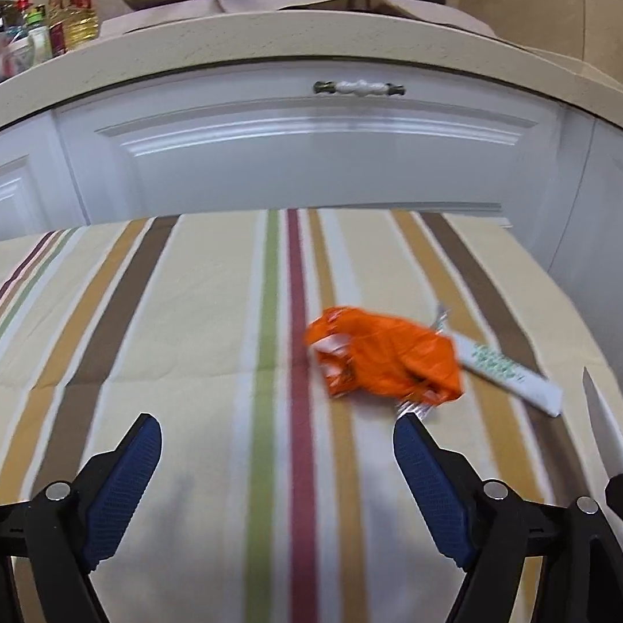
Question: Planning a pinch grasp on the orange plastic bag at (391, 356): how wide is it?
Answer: Around 3.6 centimetres, I'd say.

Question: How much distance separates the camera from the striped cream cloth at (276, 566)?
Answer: 12.8 centimetres, roughly.

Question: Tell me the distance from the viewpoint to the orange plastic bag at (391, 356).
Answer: I'd say 15.2 centimetres.

